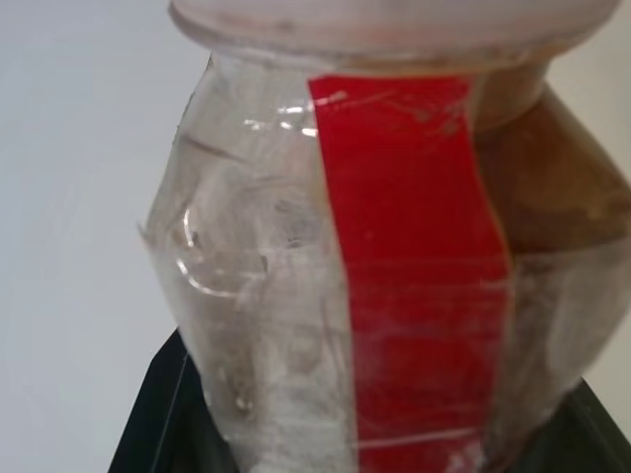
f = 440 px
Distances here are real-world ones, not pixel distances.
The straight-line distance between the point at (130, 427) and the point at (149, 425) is 3 millimetres.
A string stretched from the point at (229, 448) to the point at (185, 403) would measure 13 millimetres.
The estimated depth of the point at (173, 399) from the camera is 64 millimetres.
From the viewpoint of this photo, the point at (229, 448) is 71 millimetres away.
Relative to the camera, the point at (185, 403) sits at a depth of 65 millimetres.
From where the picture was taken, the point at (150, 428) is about 60 millimetres away.
